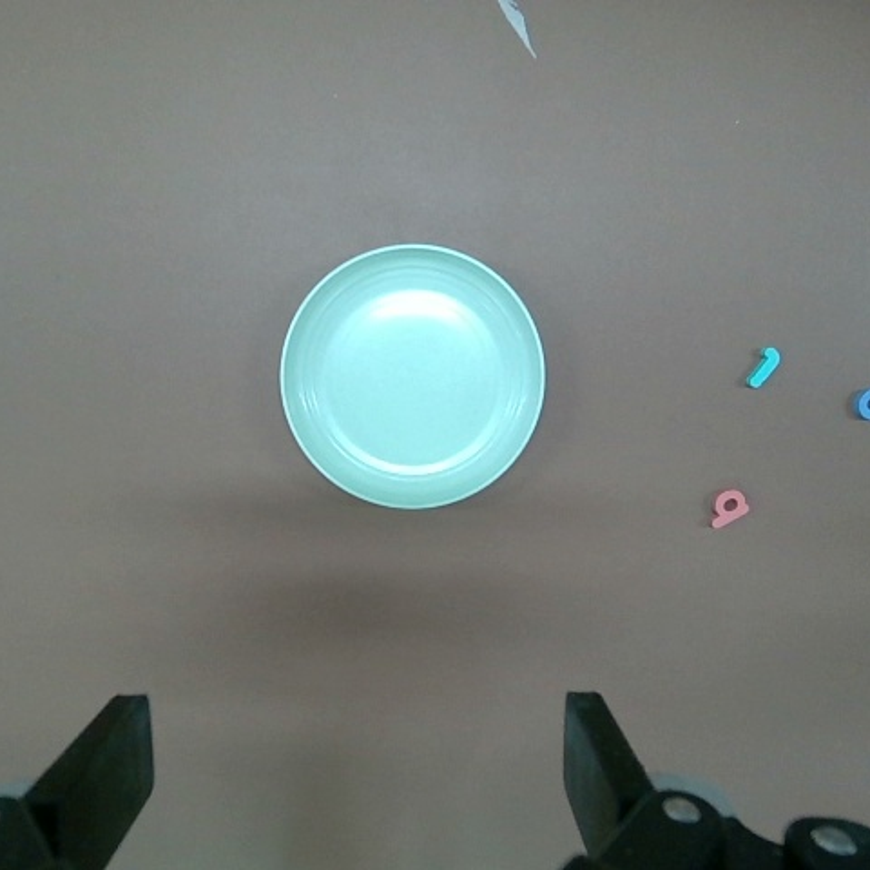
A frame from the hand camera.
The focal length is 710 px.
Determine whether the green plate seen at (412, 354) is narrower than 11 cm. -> no
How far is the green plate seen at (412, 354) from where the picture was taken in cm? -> 54.2 cm
